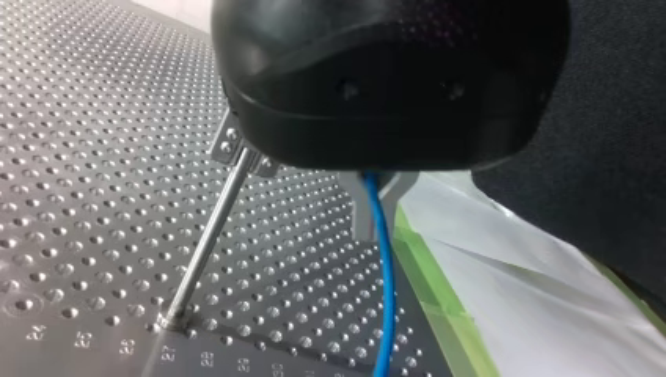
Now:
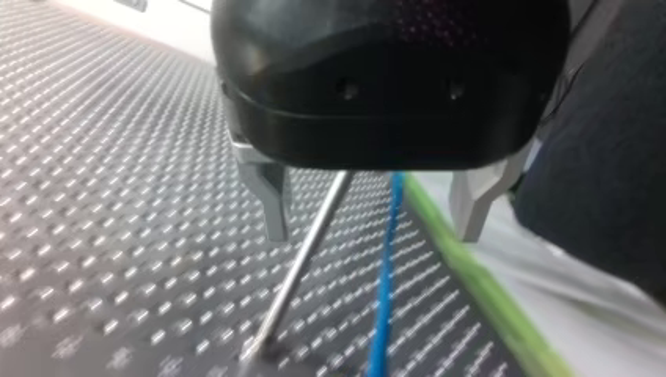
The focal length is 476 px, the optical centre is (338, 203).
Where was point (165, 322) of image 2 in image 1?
[86, 296]
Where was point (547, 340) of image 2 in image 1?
[462, 304]
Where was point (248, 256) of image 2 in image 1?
[178, 231]
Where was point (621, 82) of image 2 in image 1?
[581, 50]
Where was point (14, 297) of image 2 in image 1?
out of view
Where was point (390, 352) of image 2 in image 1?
[301, 320]
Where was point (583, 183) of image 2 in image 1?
[537, 148]
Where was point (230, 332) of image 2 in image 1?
[147, 304]
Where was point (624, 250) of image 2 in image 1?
[568, 215]
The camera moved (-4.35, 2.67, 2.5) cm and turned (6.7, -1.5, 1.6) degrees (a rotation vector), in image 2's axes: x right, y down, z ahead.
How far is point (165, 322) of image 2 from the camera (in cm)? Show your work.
Same point in image 1: (86, 296)
Lens distortion: small
Without the rotation = (86, 296) rotated by (-6.7, 1.5, -1.6) degrees = (98, 361)
Parallax in x = 98 − 165 = -67 px
Pixels from centre = 98 − 338 = -240 px
Depth = (focal length × move right − pixels from centre × move ahead) ÷ parallax = (476 × (-4.35) − (-240) × 2.5) ÷ (-67) = (-2070.6 − (-600)) ÷ (-67) = -1470.6 ÷ (-67) = 21.9 cm
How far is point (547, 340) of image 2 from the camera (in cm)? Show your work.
Same point in image 1: (462, 304)
Lens distortion: small
Without the rotation = (462, 304) rotated by (-6.7, 1.5, -1.6) degrees = (483, 361)
Parallax in x = 483 − 547 = -64 px
Pixels from centre = 483 − 338 = 145 px
Depth = (focal length × move right − pixels from centre × move ahead) ÷ parallax = (476 × (-4.35) − 145 × 2.5) ÷ (-64) = (-2070.6 − 362.5) ÷ (-64) = -2433.1 ÷ (-64) = 38.0 cm
